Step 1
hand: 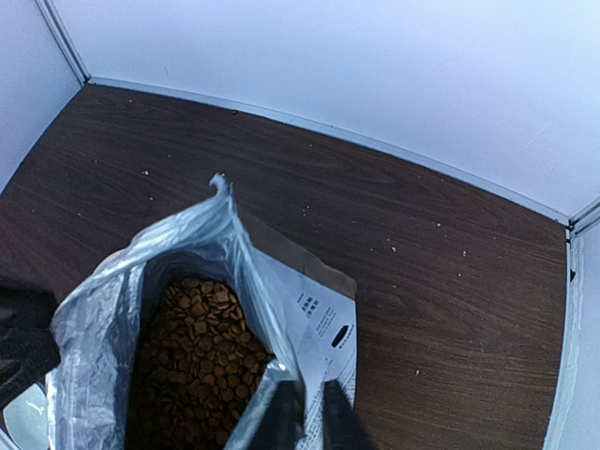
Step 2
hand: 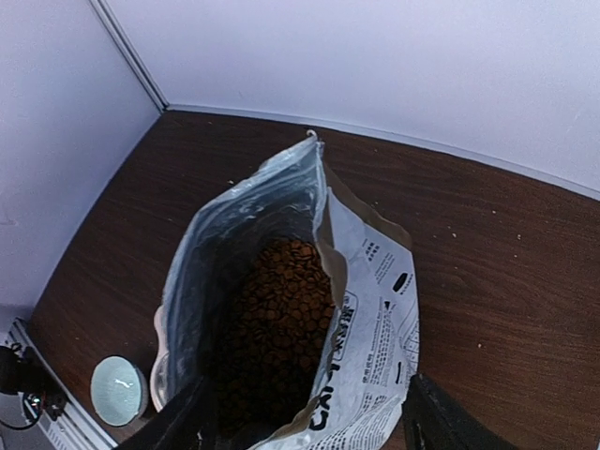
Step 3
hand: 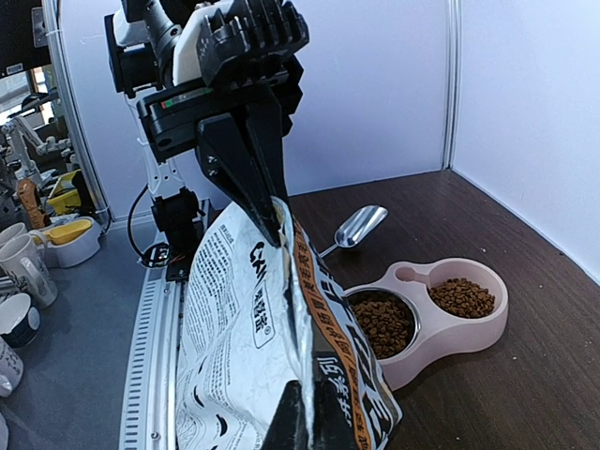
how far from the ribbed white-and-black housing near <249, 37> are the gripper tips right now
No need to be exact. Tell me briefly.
It measures 126 millimetres.
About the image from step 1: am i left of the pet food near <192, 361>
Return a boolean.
False
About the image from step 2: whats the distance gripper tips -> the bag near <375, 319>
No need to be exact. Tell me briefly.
It's 118 millimetres.
